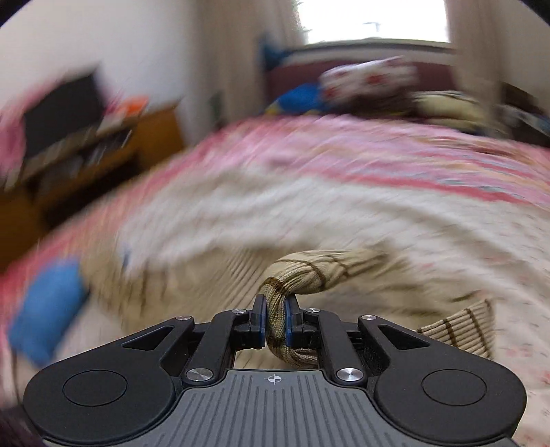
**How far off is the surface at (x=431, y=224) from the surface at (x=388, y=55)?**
about 6.3 feet

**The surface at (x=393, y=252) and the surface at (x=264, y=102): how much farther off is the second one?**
about 5.7 feet

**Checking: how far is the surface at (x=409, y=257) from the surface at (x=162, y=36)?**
about 7.3 feet

